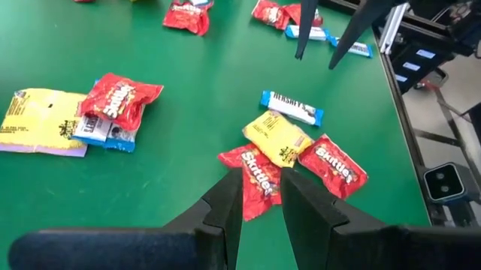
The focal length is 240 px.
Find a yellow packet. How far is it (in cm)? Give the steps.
Position in the image: (281, 139)
Edges: (257, 118), (297, 155)
Apparent span = √((297 − 257)² + (155 − 118)²) = 54 px
Actual span ≈ 7.1 cm
Depth = focal length × actual span / apparent span = 240 × 7.1 / 54 = 31.6 cm
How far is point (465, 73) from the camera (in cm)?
248.3
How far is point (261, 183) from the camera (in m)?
0.278
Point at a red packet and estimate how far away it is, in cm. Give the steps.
Position in the image: (326, 160)
Edges: (310, 146), (356, 190)
Apparent span = √((356 − 310)² + (190 − 146)²) = 64 px
Actual span ≈ 8.2 cm
Depth = focal length × actual span / apparent span = 240 × 8.2 / 64 = 30.7 cm
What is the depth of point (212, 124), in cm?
31.5
